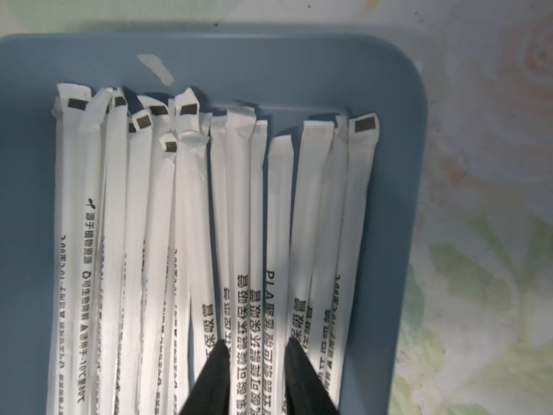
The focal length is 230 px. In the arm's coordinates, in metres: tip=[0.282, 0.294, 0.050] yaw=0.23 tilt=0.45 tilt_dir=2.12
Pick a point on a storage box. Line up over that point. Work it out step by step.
Storage box: at (16, 215)
Going straight down, the gripper lands at: (257, 315)
Gap right in the picture ~ -0.124 m
Gap up in the picture ~ 0.048 m
Picture right, in the arm's axes = (cos(yaw), sin(yaw)) = (cos(0.23), sin(0.23)) = (0.974, 0.228)
Picture up, in the arm's axes = (-sin(yaw), cos(yaw)) = (-0.228, 0.974)
Move = gap right * picture right + gap up * picture up = -0.124 * (0.974, 0.228) + 0.048 * (-0.228, 0.974) = (-0.132, 0.018) m
Target = tip + move = (0.282, 0.294) + (-0.132, 0.018) = (0.150, 0.312) m
Distance to move = sqrt((-0.132)**2 + 0.018**2) = 0.133 m
Lined up before the move (within 0.02 m)? 0.133 >= 0.02, so no
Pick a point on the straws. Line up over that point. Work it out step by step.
Straws: at (149, 233)
Going straight down, the gripper lands at: (257, 315)
Gap right in the picture ~ -0.059 m
Gap up in the picture ~ 0.038 m
Picture right, in the arm's axes = (cos(yaw), sin(yaw)) = (cos(0.23), sin(0.23)) = (0.974, 0.228)
Picture up, in the arm's axes = (-sin(yaw), cos(yaw)) = (-0.228, 0.974)
Move = gap right * picture right + gap up * picture up = -0.059 * (0.974, 0.228) + 0.038 * (-0.228, 0.974) = (-0.066, 0.024) m
Target = tip + move = (0.282, 0.294) + (-0.066, 0.024) = (0.216, 0.318) m
Distance to move = sqrt((-0.066)**2 + 0.024**2) = 0.070 m
Lined up before the move (within 0.02 m)? 0.070 >= 0.02, so no
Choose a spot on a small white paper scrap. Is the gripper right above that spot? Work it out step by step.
Small white paper scrap: at (155, 68)
Going straight down, the gripper lands at: (257, 315)
Gap right in the picture ~ -0.045 m
Gap up in the picture ~ 0.111 m
Picture right, in the arm's axes = (cos(yaw), sin(yaw)) = (cos(0.23), sin(0.23)) = (0.974, 0.228)
Picture up, in the arm's axes = (-sin(yaw), cos(yaw)) = (-0.228, 0.974)
Move = gap right * picture right + gap up * picture up = -0.045 * (0.974, 0.228) + 0.111 * (-0.228, 0.974) = (-0.069, 0.098) m
Target = tip + move = (0.282, 0.294) + (-0.069, 0.098) = (0.213, 0.392) m
Distance to move = sqrt((-0.069)**2 + 0.098**2) = 0.120 m
Lined up (within 0.02 m)? 0.120 >= 0.02, so no
